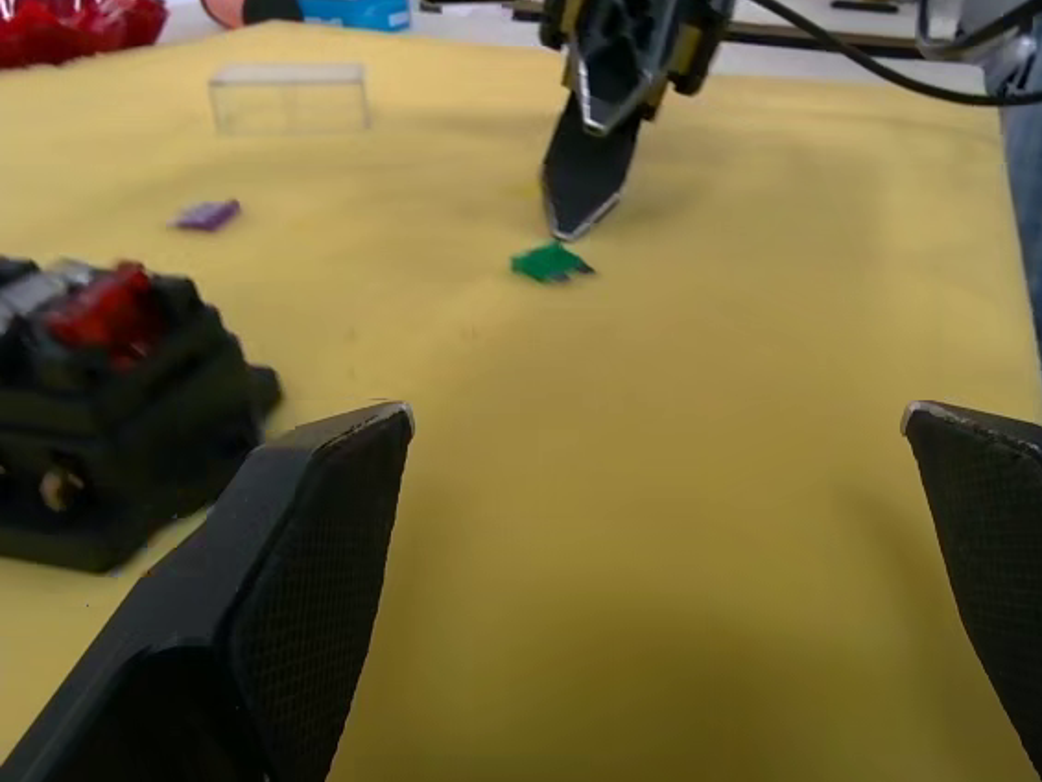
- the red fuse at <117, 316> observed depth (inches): 4.8
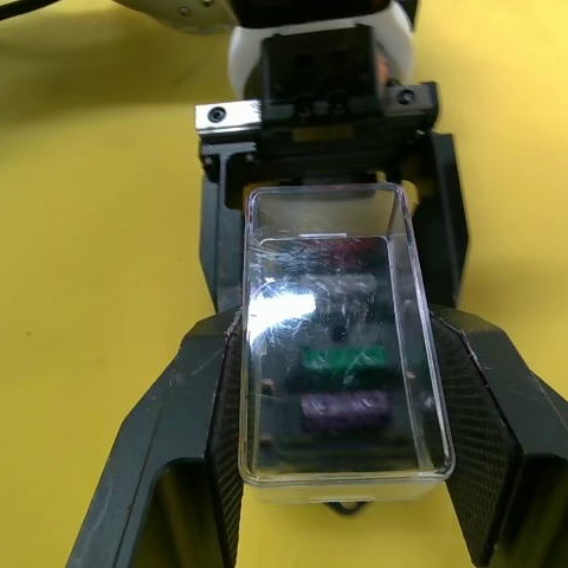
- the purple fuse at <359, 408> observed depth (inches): 3.2
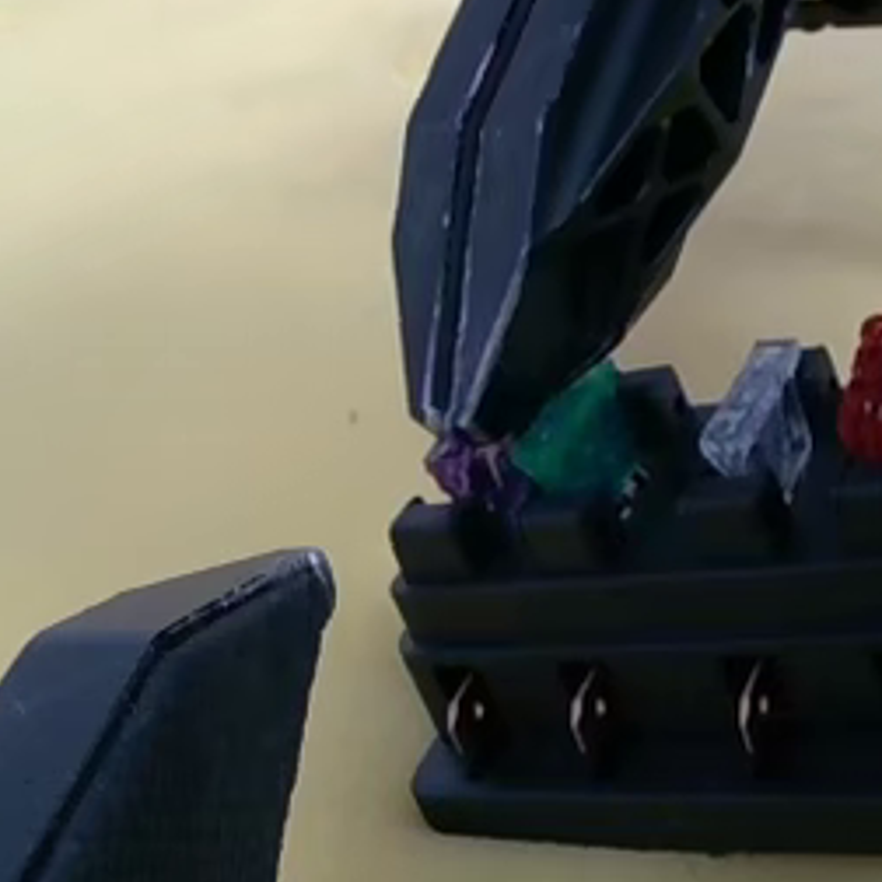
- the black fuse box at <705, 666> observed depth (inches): 5.4
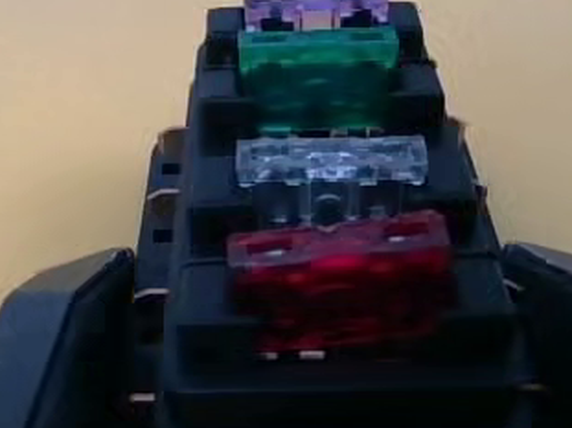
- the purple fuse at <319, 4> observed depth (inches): 4.4
